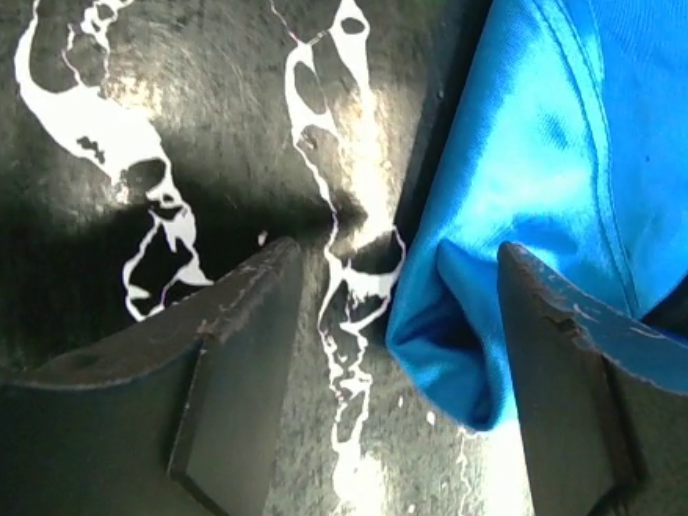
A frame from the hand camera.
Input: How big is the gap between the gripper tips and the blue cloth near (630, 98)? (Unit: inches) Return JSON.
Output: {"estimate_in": 4.8}
